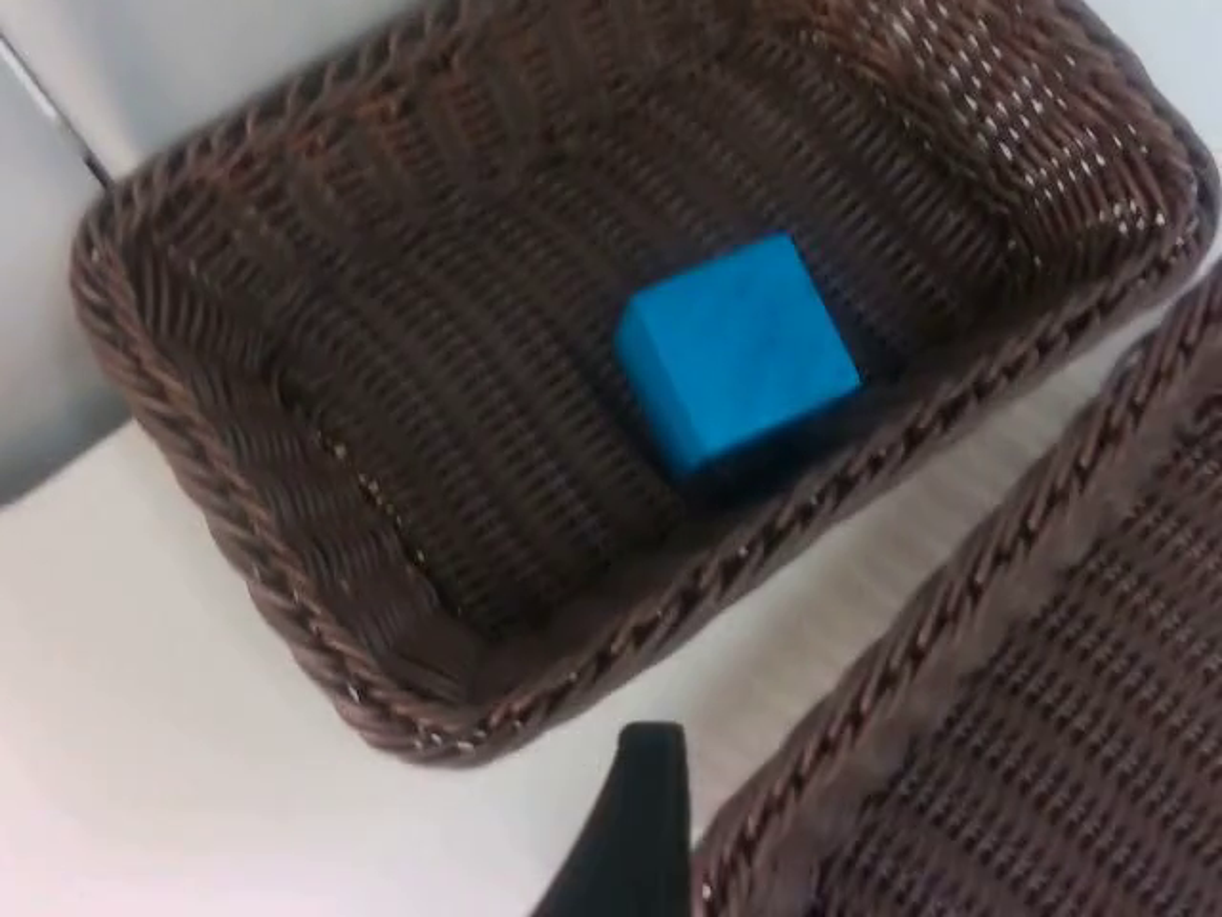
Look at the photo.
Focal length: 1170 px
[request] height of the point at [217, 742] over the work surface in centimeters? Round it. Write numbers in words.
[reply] zero centimetres
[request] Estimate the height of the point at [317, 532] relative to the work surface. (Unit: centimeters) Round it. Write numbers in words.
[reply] five centimetres
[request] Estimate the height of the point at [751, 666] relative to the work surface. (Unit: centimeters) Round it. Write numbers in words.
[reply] zero centimetres
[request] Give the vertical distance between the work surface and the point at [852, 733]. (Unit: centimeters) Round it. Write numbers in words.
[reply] six centimetres
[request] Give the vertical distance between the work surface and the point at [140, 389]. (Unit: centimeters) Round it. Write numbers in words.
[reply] seven centimetres
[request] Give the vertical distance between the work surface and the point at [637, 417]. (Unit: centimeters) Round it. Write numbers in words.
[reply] two centimetres
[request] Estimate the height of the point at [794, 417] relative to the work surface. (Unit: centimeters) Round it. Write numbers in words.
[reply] six centimetres
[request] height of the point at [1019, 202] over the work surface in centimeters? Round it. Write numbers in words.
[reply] three centimetres
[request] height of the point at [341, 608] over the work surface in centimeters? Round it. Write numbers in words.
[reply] six centimetres
